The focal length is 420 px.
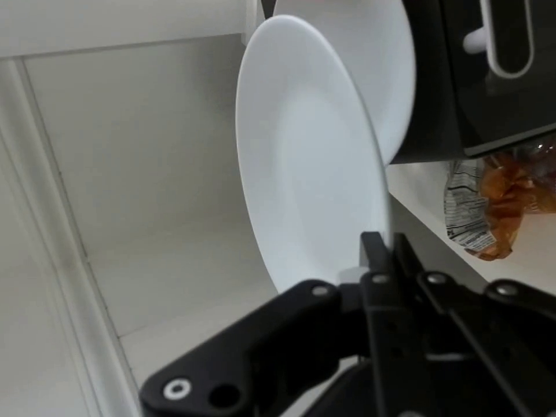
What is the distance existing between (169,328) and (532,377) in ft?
2.946

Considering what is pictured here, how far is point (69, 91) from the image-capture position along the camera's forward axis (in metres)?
0.777

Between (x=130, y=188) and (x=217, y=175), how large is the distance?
208mm

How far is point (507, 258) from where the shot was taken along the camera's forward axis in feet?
1.479

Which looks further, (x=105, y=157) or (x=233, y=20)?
(x=105, y=157)

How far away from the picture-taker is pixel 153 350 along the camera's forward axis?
86.4 cm

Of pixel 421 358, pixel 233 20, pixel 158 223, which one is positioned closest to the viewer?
pixel 421 358

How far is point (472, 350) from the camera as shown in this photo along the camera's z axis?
88 mm

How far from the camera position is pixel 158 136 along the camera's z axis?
92.3 cm

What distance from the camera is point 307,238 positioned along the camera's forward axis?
0.265 meters

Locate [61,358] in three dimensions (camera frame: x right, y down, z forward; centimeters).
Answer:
(-40.6, 28.4, 83.2)

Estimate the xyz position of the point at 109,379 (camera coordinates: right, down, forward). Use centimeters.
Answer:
(-31.1, 31.7, 80.9)

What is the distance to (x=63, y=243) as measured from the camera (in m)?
0.955

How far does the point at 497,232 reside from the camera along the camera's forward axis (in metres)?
0.376

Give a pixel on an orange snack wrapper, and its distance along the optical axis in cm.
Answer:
(505,203), 37.5 cm

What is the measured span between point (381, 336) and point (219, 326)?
866 millimetres

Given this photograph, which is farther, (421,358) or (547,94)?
(547,94)

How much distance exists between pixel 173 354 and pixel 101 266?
29.0cm
